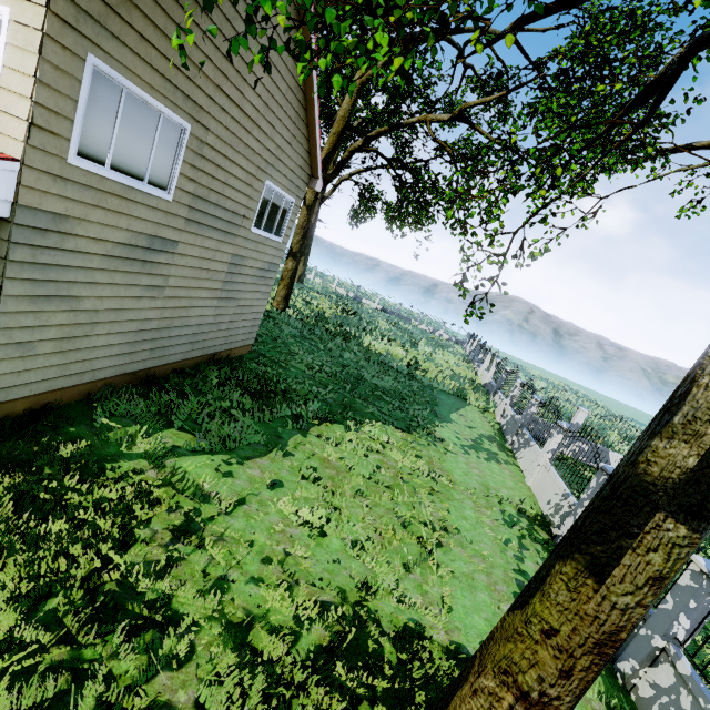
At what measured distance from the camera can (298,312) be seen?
23.2m

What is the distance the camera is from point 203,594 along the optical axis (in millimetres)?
4344

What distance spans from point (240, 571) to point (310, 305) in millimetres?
22252

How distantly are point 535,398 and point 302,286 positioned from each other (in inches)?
1130

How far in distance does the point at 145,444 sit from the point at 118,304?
8.83 feet

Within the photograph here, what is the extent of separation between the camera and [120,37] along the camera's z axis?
486 centimetres

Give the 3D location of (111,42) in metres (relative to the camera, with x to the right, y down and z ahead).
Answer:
(-3.29, -4.22, 4.79)

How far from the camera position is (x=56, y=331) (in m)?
5.79

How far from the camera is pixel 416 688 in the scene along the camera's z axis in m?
4.25

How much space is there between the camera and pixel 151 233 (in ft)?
22.0

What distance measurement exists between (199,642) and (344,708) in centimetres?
171

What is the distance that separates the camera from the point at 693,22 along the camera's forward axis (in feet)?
34.7

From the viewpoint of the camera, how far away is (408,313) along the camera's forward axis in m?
59.1

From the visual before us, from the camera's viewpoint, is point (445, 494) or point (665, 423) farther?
point (445, 494)

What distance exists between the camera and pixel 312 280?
47469 mm

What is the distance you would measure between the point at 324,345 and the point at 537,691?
52.1 ft

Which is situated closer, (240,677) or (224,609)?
(240,677)

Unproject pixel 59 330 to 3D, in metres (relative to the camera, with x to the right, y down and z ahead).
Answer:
(-4.86, -0.41, 5.84)

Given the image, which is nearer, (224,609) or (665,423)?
(665,423)

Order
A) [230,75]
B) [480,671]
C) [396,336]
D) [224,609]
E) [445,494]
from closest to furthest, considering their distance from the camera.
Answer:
[480,671], [224,609], [230,75], [445,494], [396,336]

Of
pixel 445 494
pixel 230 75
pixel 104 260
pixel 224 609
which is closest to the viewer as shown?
pixel 224 609

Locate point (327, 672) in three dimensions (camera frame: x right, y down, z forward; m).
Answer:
(-0.30, 3.55, 3.96)

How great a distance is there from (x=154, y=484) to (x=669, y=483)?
627cm
